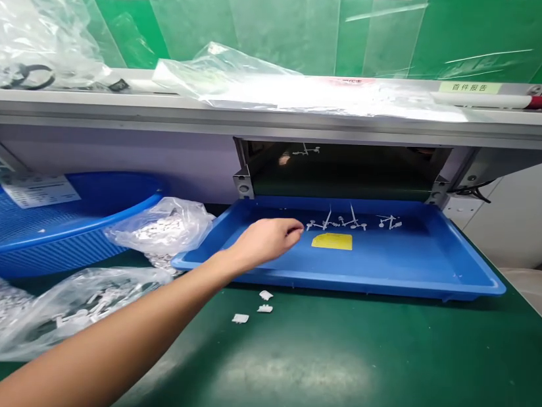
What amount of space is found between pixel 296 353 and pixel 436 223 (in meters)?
0.478

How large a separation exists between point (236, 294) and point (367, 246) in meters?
0.312

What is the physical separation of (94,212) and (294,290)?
0.684 meters

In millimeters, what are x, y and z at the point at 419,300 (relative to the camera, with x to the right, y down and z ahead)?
(267, 235, 318)

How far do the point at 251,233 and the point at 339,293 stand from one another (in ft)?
0.723

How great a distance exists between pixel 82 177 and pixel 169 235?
404mm

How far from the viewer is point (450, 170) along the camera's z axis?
1.515 feet

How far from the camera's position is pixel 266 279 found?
1.210 feet

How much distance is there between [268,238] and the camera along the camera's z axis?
0.311 metres

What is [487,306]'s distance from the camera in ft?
0.943

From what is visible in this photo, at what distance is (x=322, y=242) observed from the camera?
496 mm

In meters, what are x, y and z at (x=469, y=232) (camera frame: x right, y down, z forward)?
(1.333, 0.259, 1.125)

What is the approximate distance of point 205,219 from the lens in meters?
0.452

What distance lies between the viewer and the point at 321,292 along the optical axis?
0.365 m

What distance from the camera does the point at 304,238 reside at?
52.5cm

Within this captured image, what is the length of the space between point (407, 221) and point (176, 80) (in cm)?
61.0

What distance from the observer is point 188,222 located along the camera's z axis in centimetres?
42.1

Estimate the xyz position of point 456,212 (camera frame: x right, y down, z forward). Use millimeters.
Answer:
(498, 31, 464)
